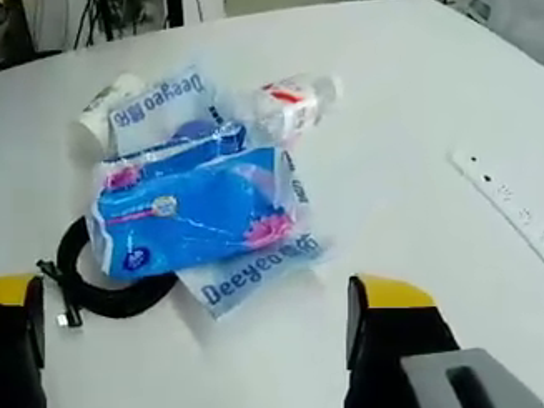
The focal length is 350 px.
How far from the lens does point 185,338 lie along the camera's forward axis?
0.24 meters

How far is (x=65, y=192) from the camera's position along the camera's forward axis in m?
0.30

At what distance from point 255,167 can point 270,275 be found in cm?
7.7

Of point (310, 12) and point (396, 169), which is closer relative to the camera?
point (396, 169)

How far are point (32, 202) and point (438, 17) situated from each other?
37.33 inches

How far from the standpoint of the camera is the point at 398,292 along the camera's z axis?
0.346ft

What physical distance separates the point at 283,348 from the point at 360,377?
169 millimetres

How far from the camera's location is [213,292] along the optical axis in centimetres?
23.0

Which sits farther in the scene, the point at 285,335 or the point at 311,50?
the point at 311,50

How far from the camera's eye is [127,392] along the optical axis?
20.3 centimetres

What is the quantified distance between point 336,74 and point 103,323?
0.44m

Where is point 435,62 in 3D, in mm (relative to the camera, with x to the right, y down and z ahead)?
(313, -233, 562)

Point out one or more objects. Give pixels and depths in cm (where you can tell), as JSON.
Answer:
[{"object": "coiled black cable", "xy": [87, 290]}, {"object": "tipped paper cup", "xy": [110, 105], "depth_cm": 30.0}, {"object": "blue glove pack", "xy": [178, 208], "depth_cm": 24.1}, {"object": "small bottle", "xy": [291, 104], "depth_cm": 34.2}, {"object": "white power strip", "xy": [524, 227]}]

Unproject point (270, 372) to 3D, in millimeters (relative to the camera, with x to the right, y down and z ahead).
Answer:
(5, 120, 230)

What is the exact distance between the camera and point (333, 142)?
1.283 feet

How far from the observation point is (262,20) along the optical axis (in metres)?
0.59

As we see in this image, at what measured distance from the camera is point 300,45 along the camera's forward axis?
0.54 m

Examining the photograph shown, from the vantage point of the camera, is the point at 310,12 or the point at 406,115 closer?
the point at 406,115
